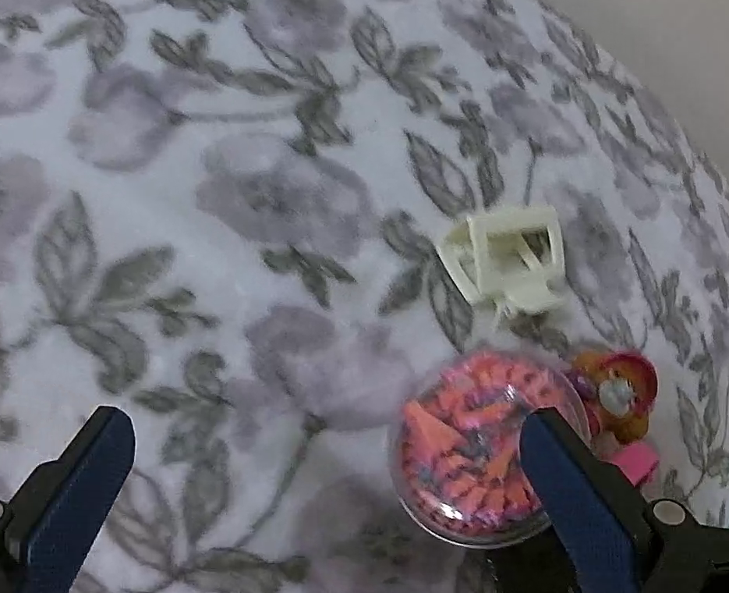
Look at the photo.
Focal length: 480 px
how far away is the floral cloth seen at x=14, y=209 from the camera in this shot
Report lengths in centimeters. 16 cm
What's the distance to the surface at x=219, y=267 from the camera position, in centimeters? 18 cm
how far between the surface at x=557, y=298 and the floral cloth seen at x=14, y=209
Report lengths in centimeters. 23 cm
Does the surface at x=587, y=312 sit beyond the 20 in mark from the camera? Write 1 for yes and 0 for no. 0
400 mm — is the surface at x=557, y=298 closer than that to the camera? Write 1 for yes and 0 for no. 1
